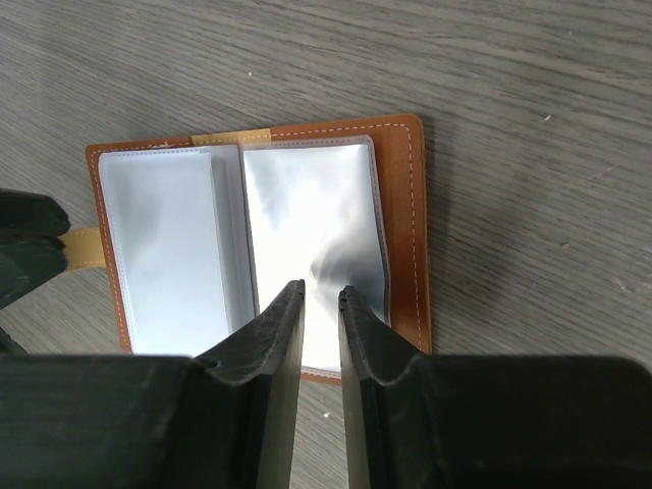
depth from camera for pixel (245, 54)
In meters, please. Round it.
0.15 m.

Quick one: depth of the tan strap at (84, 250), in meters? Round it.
0.19 m.

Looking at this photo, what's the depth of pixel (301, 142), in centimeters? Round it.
14 cm.

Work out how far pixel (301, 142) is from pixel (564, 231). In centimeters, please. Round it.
9 cm.

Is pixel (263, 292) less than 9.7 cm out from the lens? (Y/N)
N.

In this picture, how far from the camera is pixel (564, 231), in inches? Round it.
5 in.

